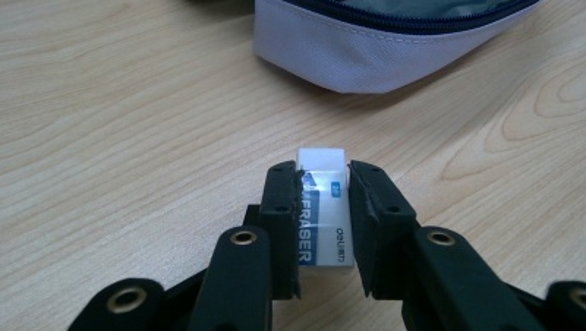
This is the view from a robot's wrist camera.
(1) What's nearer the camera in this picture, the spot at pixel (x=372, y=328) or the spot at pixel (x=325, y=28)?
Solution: It looks like the spot at pixel (x=372, y=328) is nearer.
